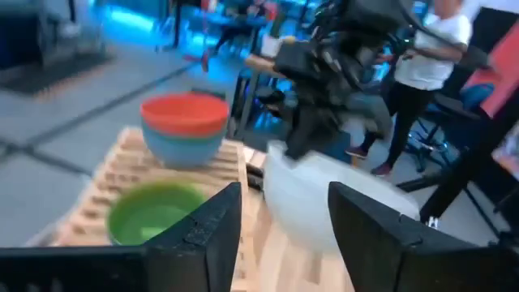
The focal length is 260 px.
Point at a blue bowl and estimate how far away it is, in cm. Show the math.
Location: (182, 152)
Edges: (146, 143), (217, 150)
Size in the image = sqrt((217 - 146)^2 + (150 - 143)^2) = 71 px
Physical size ≈ 12.0 cm
Distance from the camera = focal length * physical size / size in the image = 260 * 12.0 / 71 = 43.9 cm
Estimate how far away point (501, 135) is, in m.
0.541
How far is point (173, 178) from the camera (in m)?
0.464
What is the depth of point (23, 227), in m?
1.336
